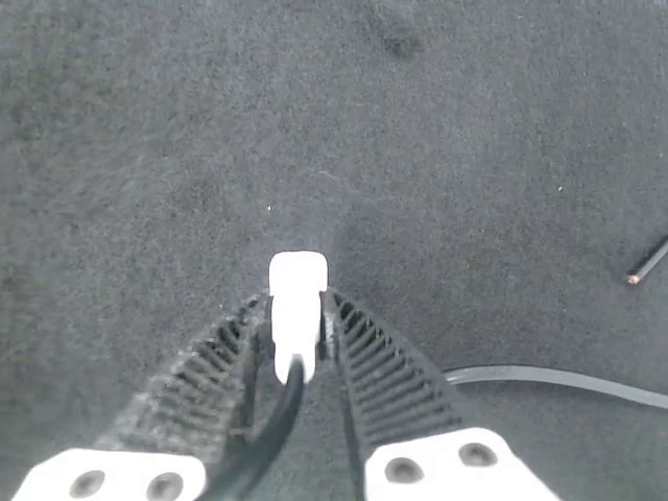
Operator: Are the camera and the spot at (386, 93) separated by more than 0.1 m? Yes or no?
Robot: yes
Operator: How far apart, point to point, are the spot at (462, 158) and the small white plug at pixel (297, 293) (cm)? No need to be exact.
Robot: 9 cm
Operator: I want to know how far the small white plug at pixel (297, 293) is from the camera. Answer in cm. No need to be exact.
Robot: 13 cm
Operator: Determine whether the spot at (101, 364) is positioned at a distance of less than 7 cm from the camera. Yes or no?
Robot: no
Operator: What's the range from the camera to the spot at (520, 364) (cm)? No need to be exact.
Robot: 17 cm
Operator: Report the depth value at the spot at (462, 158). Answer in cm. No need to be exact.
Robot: 17 cm
